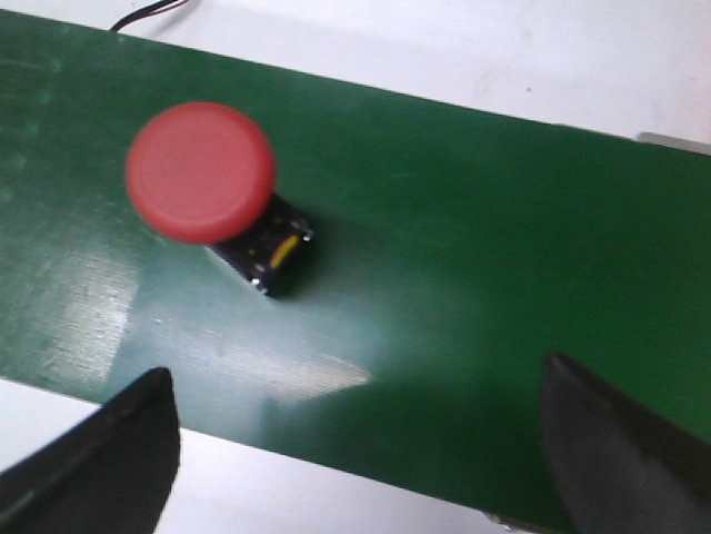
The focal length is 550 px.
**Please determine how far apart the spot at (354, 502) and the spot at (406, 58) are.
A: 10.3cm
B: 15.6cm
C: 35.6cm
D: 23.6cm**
D

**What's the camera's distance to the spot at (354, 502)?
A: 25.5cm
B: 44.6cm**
A

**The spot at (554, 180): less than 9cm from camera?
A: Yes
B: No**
B

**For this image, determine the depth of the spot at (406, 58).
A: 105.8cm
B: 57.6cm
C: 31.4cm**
C

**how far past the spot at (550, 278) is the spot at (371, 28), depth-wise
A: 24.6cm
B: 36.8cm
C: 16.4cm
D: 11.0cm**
D

